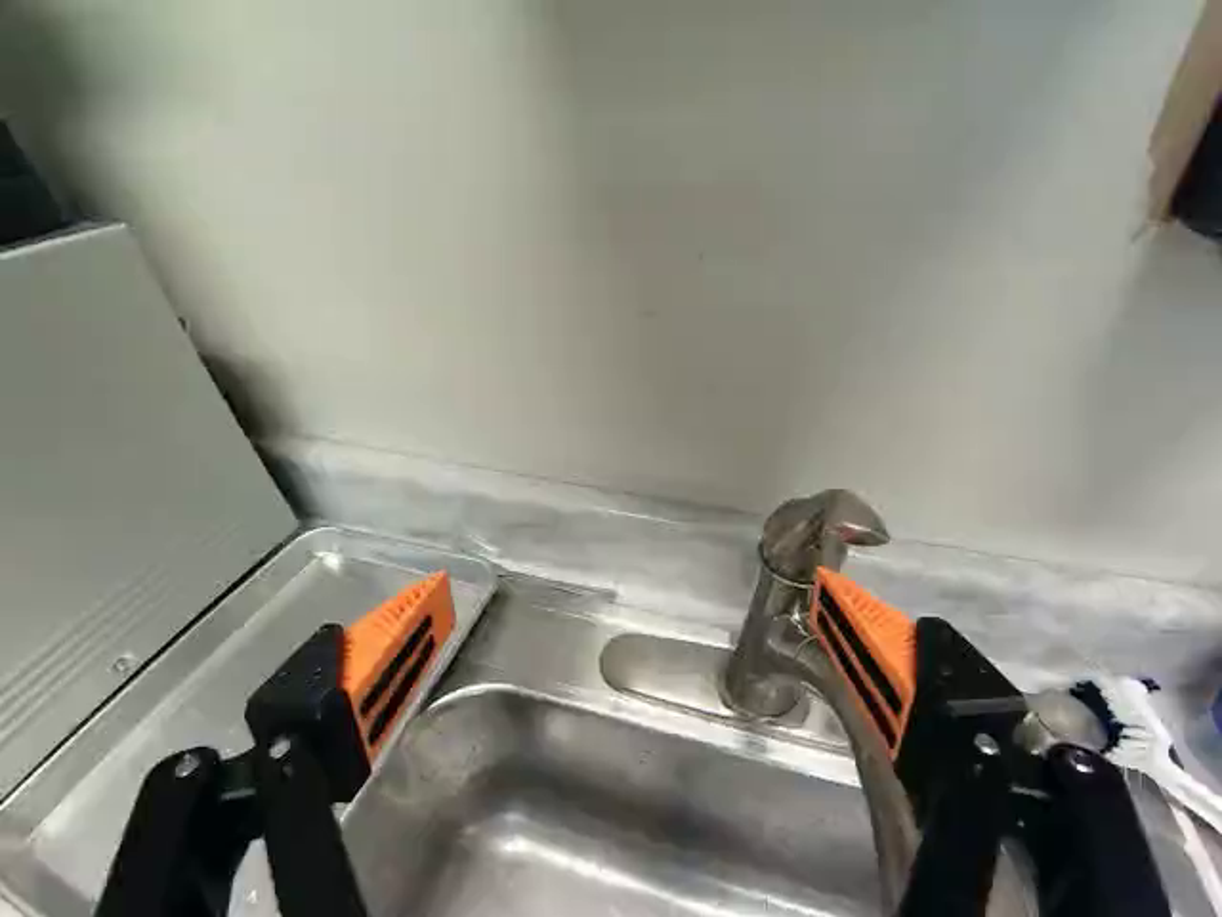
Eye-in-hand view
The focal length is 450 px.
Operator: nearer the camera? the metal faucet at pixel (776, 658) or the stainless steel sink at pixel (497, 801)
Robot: metal faucet
